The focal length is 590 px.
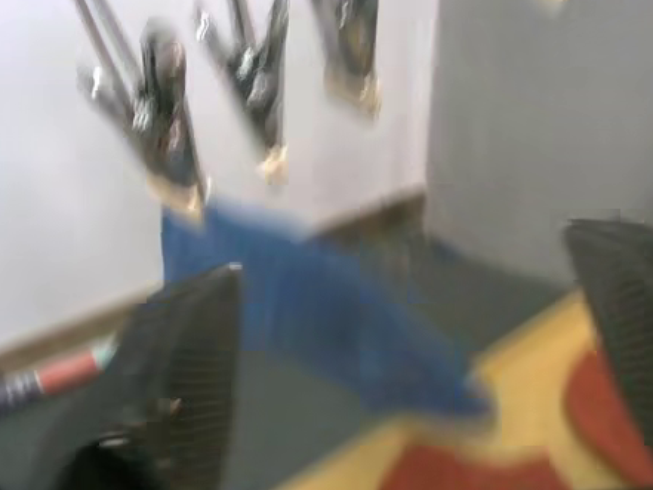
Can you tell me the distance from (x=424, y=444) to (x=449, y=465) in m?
0.016

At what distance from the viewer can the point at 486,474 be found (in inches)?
11.09

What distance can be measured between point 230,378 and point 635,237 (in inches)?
2.56

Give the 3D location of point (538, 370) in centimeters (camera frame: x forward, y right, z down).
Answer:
(33.0, 12.1, 7.2)

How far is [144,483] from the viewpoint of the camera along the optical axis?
0.069 meters

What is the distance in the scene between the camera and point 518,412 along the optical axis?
0.312 metres

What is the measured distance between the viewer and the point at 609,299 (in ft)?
0.282

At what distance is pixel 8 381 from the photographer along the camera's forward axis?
3.477 feet

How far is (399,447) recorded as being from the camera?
29.1cm

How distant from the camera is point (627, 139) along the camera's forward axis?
82.6cm

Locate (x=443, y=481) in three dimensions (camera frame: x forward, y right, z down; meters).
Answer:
(0.276, 0.055, 0.113)

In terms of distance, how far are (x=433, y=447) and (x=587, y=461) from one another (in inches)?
3.13

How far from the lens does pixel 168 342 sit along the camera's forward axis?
2.97 inches

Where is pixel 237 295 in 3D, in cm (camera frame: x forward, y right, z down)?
(10.0, -1.5, 0.9)

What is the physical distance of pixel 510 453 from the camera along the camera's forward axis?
29.3 centimetres
